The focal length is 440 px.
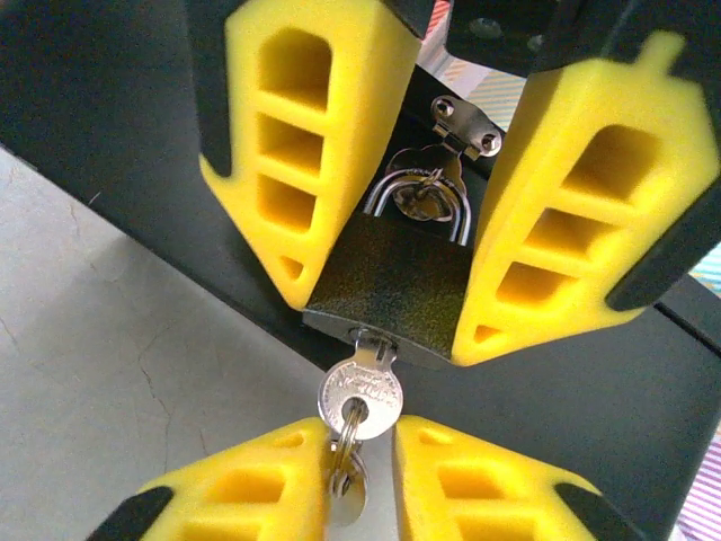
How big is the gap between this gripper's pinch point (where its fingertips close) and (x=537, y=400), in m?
0.059

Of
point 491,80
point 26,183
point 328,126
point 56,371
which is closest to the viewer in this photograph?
point 328,126

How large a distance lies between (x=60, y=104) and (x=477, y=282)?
105mm

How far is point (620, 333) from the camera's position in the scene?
0.136 meters

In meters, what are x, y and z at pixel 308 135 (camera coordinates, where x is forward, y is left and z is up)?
(0.074, 0.008, 0.023)

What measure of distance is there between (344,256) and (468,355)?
33 millimetres

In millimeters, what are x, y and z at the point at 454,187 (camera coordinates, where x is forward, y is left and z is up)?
(122, -27, 23)

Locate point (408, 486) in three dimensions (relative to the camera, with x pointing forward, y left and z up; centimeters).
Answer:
(6.5, -0.8, -3.2)

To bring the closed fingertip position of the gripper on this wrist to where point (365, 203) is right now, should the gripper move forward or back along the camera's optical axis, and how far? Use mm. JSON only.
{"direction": "forward", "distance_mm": 29}

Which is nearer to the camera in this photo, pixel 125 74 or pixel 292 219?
pixel 292 219

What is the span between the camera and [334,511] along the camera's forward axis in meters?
0.089

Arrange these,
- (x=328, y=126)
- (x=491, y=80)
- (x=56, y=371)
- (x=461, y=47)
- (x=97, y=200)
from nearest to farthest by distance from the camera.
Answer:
1. (x=328, y=126)
2. (x=97, y=200)
3. (x=461, y=47)
4. (x=56, y=371)
5. (x=491, y=80)

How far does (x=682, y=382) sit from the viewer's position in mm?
137

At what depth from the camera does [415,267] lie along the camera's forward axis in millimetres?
95

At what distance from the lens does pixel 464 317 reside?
0.082 m

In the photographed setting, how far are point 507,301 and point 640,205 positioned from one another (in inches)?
1.00

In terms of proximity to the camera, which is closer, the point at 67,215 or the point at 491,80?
the point at 67,215

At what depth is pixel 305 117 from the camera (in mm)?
63

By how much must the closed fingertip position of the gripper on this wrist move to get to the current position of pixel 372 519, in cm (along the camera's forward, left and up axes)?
(16.2, -0.8, -10.8)

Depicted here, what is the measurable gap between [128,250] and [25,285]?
5.7 centimetres

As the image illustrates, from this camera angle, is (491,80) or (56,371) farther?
(491,80)

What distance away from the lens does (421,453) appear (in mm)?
72

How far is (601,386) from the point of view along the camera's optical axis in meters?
0.130

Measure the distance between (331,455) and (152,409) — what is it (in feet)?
0.542

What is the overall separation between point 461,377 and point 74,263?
21.8cm

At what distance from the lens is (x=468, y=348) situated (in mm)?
86

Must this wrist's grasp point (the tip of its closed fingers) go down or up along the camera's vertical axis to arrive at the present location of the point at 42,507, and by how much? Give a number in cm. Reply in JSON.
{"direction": "down", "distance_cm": 5.7}
